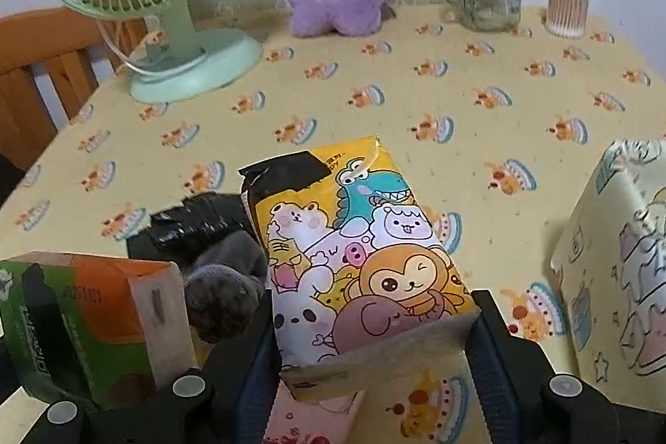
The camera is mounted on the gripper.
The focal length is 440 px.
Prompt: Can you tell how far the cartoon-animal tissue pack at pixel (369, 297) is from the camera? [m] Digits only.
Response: 0.102

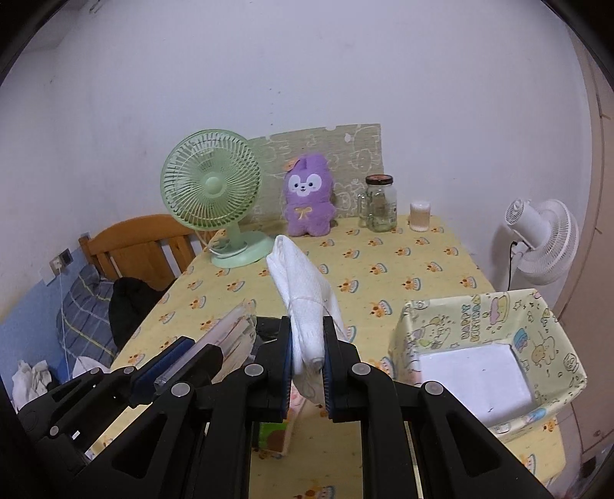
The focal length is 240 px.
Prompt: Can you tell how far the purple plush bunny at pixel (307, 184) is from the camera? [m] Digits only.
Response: 0.588

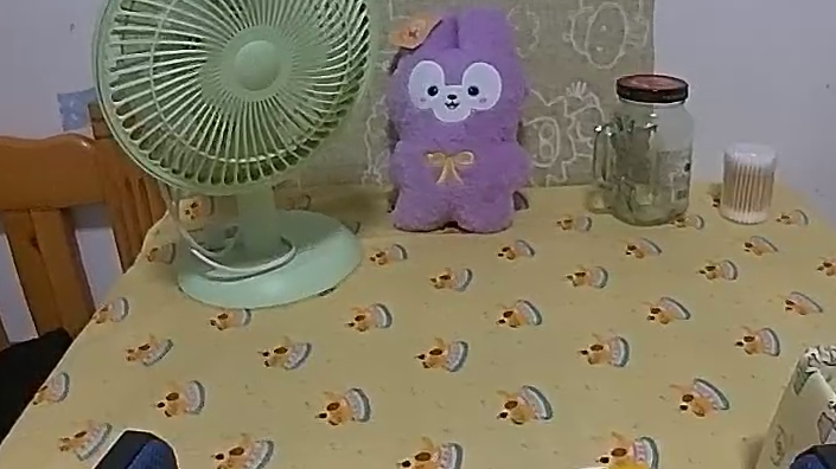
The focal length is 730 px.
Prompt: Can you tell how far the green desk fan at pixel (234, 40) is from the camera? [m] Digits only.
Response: 0.467

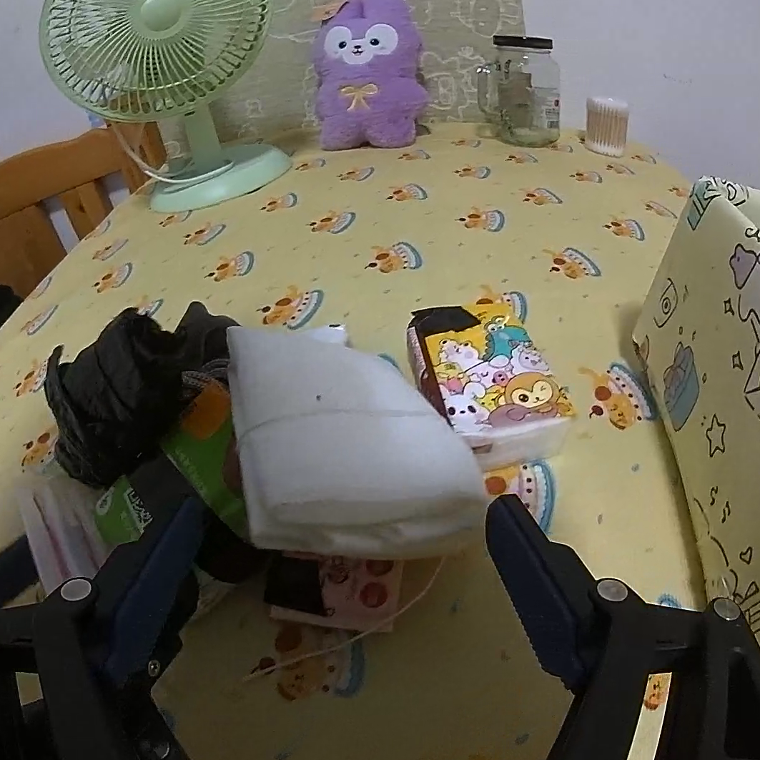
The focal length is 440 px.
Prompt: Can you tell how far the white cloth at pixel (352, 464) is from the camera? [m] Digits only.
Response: 0.116

